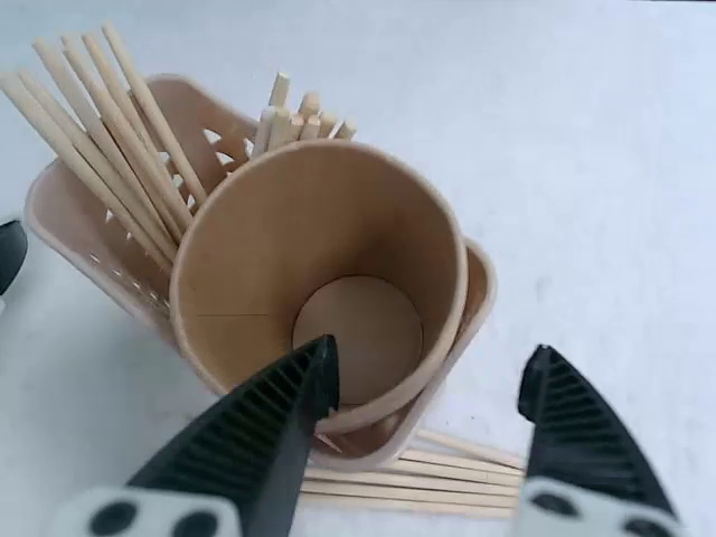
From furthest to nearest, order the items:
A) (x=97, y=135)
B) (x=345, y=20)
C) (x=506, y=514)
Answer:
(x=345, y=20) > (x=506, y=514) > (x=97, y=135)

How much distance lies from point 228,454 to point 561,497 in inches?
2.14

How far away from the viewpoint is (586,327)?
0.301 m

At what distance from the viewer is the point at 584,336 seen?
300mm

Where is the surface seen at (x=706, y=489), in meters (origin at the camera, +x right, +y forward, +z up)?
(0.191, 0.271, -0.123)

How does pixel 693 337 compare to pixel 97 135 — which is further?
pixel 693 337

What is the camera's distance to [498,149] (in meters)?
0.340

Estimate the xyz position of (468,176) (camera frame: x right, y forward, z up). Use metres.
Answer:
(0.077, 0.338, 0.057)

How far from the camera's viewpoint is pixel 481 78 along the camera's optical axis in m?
0.357

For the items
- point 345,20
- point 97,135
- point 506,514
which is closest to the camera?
point 97,135

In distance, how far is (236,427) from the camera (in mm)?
96

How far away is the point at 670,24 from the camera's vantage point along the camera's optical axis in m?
0.345

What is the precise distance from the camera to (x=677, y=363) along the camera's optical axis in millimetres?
288

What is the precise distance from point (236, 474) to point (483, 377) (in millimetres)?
240

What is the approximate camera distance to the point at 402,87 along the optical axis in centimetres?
36.5

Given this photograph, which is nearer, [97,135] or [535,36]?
[97,135]

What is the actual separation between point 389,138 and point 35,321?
0.877 ft

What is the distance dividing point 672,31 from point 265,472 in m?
0.396

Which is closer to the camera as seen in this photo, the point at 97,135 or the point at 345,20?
the point at 97,135

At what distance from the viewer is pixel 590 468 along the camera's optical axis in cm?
8.3

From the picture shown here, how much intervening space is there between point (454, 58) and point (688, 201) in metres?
0.179

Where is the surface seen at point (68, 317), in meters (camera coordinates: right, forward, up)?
(-0.186, 0.335, -0.037)

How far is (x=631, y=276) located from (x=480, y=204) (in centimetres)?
9.9
